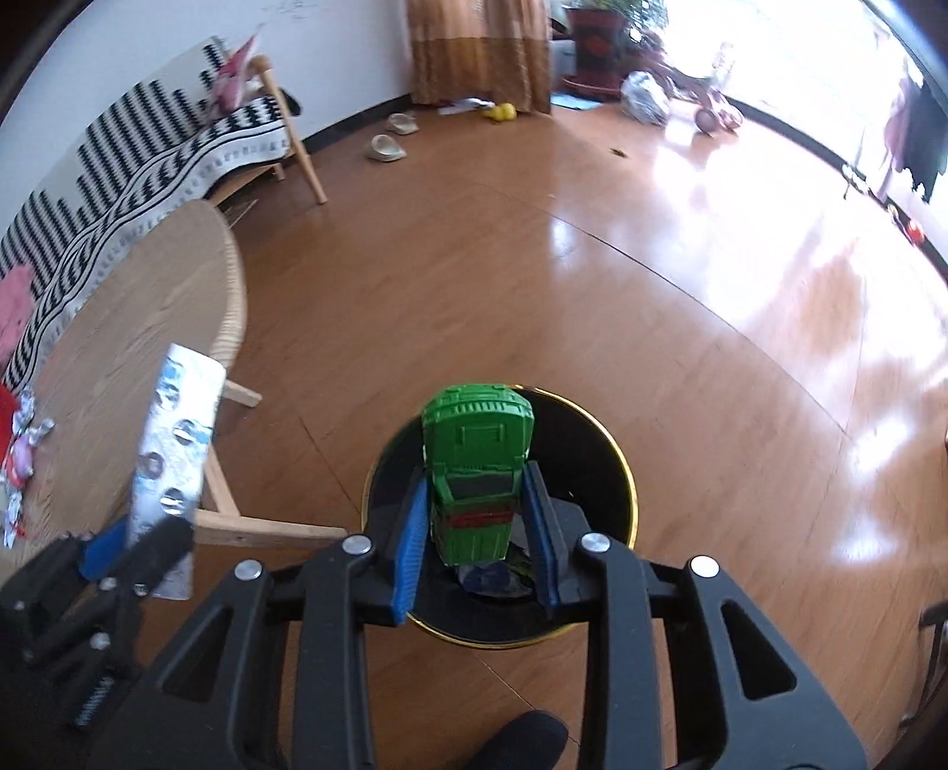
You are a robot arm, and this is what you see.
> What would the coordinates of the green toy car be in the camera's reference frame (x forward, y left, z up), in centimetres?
(11.6, 0.0, -2.6)
